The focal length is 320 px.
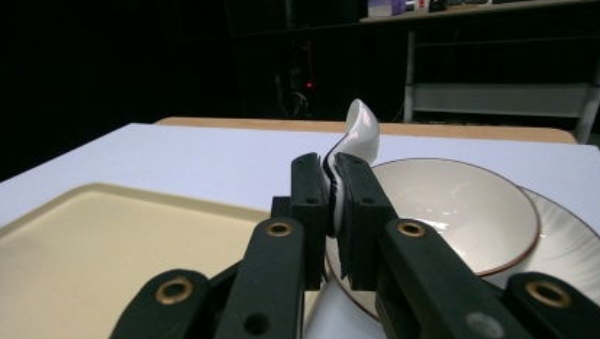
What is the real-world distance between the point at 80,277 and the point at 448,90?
1.651 metres

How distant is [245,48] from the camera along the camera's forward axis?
1573 mm

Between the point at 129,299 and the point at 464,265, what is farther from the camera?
the point at 129,299

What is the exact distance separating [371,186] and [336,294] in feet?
0.554

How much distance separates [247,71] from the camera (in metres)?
1.624

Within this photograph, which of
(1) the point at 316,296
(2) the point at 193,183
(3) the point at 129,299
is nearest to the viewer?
(1) the point at 316,296

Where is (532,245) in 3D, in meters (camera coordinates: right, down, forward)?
(0.113, 0.037, 0.152)

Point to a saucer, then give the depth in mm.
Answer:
[571,248], 213 mm

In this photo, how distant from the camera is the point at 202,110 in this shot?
4.981 feet

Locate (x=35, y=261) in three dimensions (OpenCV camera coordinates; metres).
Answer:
(-0.261, 0.091, 0.308)

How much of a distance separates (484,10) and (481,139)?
0.892 metres

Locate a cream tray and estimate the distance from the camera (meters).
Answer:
(80, 233), 0.339 meters

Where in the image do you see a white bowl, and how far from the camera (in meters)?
[457, 212], 0.226 meters

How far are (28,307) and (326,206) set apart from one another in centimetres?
30.8

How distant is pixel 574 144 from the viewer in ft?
1.343

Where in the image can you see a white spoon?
(360, 131)

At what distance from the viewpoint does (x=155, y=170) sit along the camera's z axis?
1.503ft

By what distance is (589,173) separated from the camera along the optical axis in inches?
12.67

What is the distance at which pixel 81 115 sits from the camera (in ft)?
3.482

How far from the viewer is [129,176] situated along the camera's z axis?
0.453 m

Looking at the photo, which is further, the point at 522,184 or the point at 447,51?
the point at 447,51
